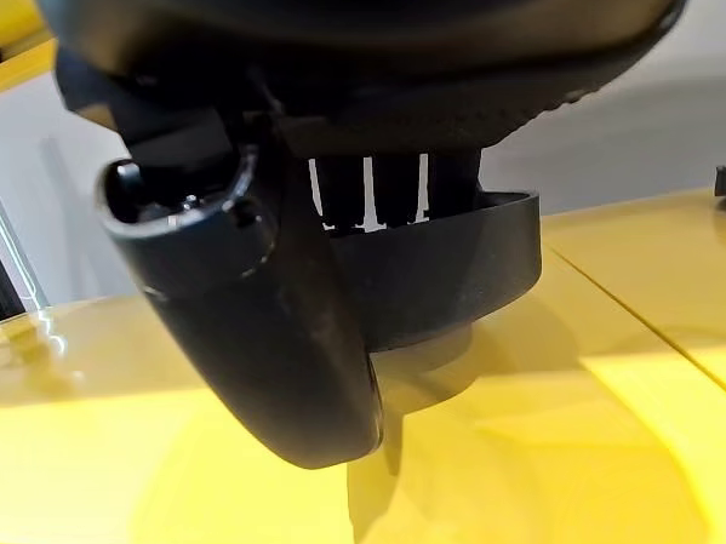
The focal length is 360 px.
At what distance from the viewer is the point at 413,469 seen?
114 millimetres

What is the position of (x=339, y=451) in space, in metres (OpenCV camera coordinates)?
(-0.005, 0.036, 0.071)

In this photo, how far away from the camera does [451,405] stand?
0.137 m

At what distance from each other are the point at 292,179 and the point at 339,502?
98mm

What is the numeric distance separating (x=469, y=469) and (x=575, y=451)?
32mm

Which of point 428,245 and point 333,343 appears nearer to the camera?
point 333,343

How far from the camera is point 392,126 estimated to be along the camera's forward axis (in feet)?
0.227

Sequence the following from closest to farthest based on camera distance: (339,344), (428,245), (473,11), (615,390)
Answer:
(473,11), (339,344), (428,245), (615,390)

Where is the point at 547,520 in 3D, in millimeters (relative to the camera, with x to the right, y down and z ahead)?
(47, 63, 91)

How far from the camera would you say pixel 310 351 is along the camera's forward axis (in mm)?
62

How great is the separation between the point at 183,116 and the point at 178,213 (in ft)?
0.046

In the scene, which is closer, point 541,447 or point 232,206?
point 232,206

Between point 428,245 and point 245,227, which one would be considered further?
point 428,245

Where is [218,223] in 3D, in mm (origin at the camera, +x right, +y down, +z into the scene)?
(-20, -7, 51)

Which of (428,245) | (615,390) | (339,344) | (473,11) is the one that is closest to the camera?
(473,11)

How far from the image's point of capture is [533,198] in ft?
0.369

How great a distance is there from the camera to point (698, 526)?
8.1cm

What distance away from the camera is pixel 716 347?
140mm

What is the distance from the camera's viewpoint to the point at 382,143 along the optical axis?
0.261 feet

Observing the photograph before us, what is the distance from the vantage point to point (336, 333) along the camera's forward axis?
2.57 inches

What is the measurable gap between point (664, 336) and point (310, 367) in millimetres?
163

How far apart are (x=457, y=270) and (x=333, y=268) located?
43mm

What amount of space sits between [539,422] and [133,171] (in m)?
0.134
